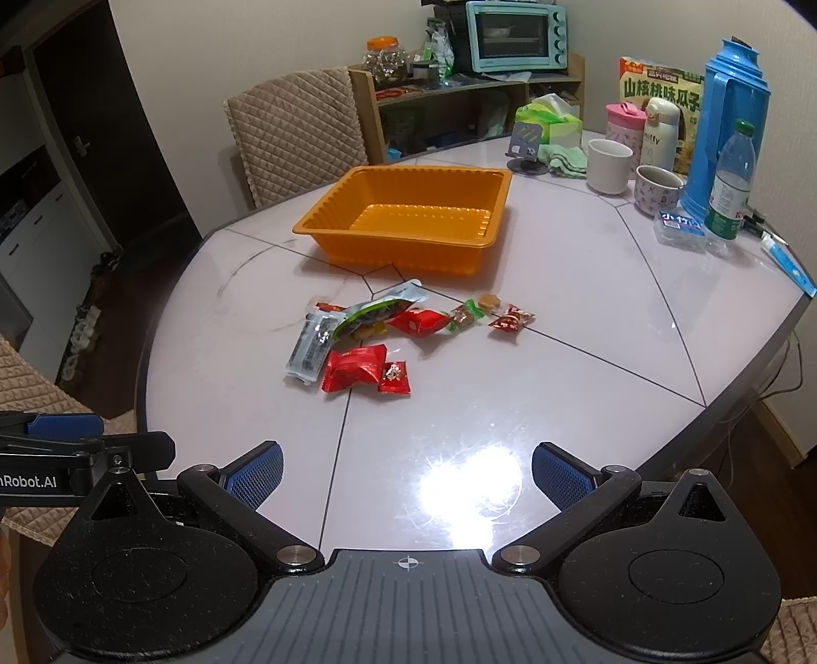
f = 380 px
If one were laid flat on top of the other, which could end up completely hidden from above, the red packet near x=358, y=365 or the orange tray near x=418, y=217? the red packet
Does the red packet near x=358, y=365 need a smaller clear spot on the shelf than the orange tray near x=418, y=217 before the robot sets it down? yes
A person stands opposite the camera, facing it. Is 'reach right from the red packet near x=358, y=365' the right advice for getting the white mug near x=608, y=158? no
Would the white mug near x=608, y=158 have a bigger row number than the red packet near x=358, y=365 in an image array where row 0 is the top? no
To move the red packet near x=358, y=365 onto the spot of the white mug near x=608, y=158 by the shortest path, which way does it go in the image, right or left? right
